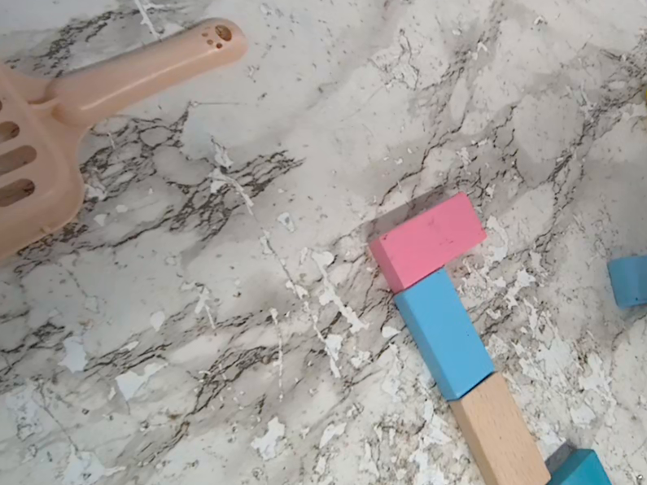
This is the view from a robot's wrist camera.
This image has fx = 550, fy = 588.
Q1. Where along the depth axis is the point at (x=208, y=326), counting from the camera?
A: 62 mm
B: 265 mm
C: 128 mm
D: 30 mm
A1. B

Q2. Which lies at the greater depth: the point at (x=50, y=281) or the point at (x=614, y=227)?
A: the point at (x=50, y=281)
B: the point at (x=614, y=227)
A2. B

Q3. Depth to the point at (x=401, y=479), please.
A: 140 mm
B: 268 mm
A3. B

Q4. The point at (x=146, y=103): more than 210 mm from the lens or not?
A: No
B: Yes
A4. B

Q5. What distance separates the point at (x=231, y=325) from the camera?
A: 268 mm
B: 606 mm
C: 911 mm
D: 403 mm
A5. A

